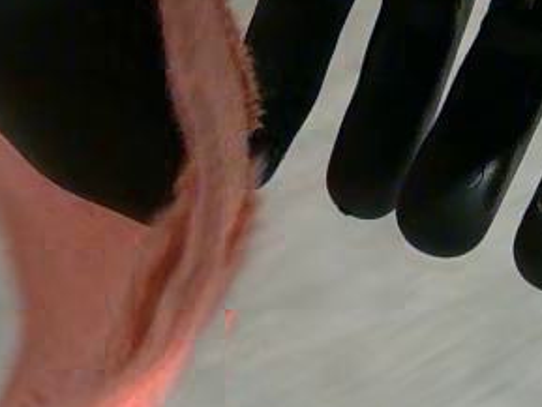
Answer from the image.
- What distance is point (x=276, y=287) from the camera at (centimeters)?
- 53.6 cm.
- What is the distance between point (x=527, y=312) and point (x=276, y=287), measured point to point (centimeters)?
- 18.3 cm.
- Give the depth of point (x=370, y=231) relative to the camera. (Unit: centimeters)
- 54.1 cm.
